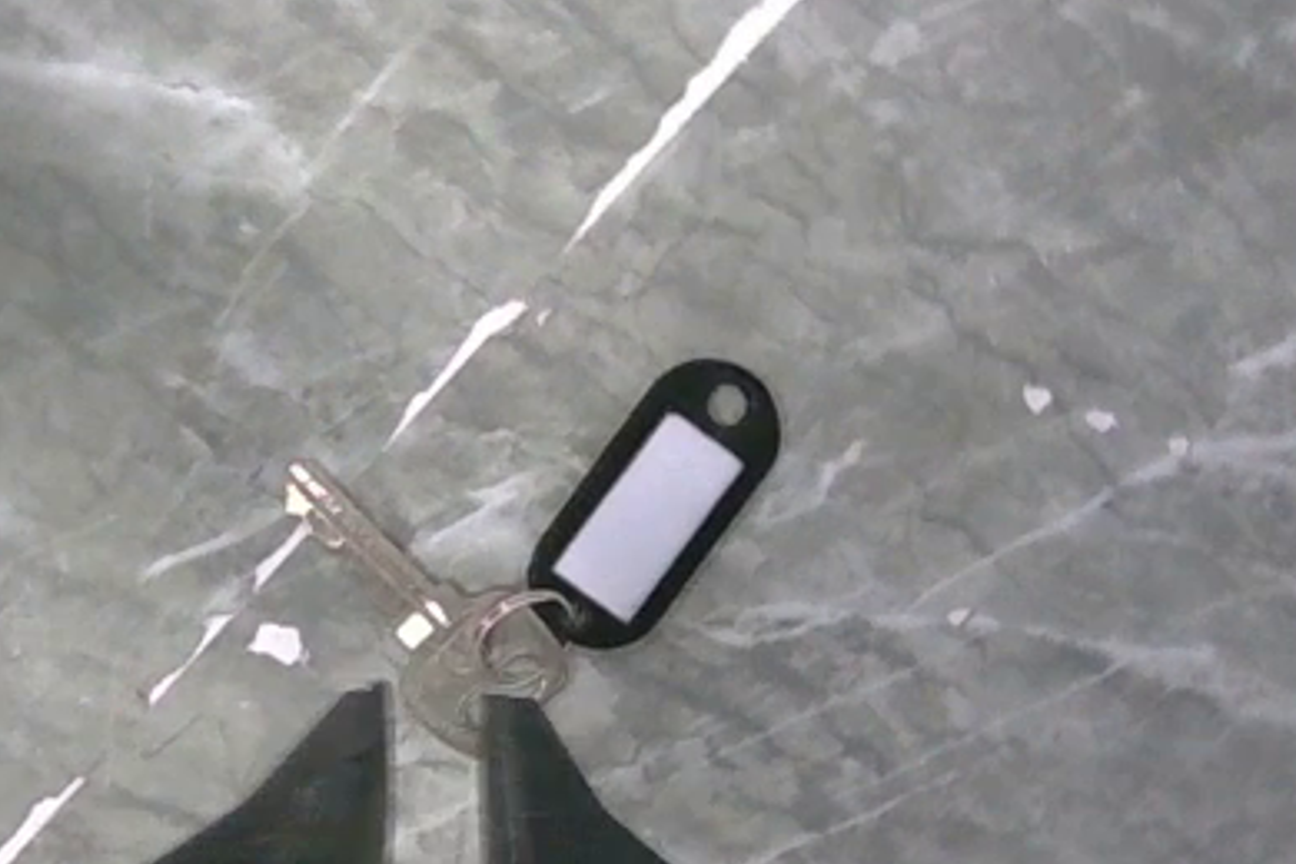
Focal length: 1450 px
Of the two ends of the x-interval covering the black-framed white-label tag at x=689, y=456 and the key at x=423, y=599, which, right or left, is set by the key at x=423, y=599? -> left
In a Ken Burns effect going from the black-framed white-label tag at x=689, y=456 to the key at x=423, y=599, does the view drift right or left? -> left
